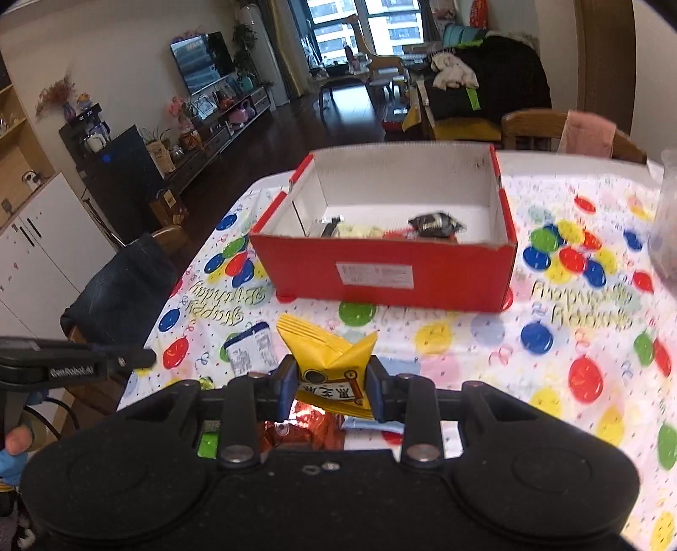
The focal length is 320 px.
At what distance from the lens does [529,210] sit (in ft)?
1.386

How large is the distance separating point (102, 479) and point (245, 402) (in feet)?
0.150

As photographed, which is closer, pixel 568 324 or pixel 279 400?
pixel 279 400

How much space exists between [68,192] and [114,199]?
19.90 inches

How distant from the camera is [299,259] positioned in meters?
0.343

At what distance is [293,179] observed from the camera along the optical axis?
0.427 meters

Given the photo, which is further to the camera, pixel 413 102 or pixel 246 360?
pixel 413 102

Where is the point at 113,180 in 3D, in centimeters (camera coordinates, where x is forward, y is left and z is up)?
(172.4, 155.7, 68.1)

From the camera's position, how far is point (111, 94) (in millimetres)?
1832

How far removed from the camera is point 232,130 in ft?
10.450

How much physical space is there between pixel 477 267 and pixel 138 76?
327.8 cm

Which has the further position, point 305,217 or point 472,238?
point 305,217

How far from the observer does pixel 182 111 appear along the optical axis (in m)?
2.664

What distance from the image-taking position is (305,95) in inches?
169.39

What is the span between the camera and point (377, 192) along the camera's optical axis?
49.4cm

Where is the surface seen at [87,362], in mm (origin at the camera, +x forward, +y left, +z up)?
(145, 156, -52)

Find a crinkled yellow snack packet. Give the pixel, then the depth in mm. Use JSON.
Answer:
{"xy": [329, 356], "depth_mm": 135}

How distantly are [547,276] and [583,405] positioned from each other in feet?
0.561
